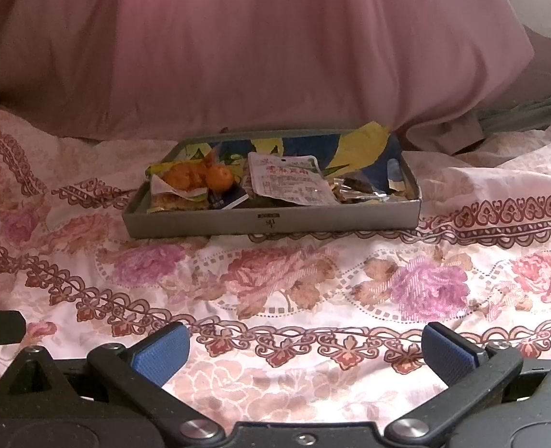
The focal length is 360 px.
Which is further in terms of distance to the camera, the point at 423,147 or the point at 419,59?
the point at 423,147

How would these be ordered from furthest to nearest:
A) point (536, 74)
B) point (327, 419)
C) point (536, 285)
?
point (536, 74) > point (536, 285) > point (327, 419)

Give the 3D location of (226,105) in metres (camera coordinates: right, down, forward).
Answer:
(-0.110, -0.261, 0.760)

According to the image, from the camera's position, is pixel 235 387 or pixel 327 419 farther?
pixel 235 387

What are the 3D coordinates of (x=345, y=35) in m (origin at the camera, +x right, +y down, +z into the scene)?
(0.121, -0.347, 0.587)

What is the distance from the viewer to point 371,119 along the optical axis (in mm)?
633

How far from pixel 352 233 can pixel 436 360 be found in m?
0.284

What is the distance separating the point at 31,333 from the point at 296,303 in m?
0.250

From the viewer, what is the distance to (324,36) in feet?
2.054

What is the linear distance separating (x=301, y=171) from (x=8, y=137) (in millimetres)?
581

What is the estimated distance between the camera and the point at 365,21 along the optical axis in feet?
1.769

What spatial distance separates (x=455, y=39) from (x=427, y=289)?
0.464m

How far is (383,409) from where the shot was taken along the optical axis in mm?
214

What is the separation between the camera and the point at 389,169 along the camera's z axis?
479mm

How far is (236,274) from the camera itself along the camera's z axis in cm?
36.3

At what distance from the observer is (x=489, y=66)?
0.501m

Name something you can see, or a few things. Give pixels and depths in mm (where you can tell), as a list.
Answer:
- wrapped flat snack [175,199]: 429 mm
- pink drape [252,18]: 687 mm
- white printed packet [288,184]
- shallow grey tray [272,222]: 400 mm

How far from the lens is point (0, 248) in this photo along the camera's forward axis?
42.3 cm
